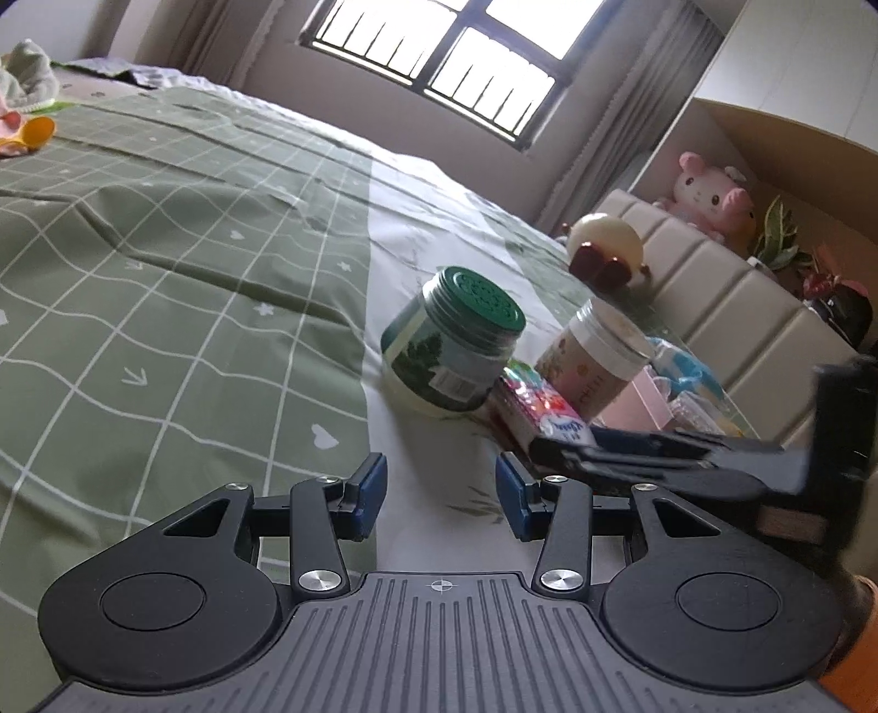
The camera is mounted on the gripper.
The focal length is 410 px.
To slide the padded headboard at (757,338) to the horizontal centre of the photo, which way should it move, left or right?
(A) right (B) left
(B) left

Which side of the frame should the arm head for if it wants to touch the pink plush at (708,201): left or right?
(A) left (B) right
(B) right

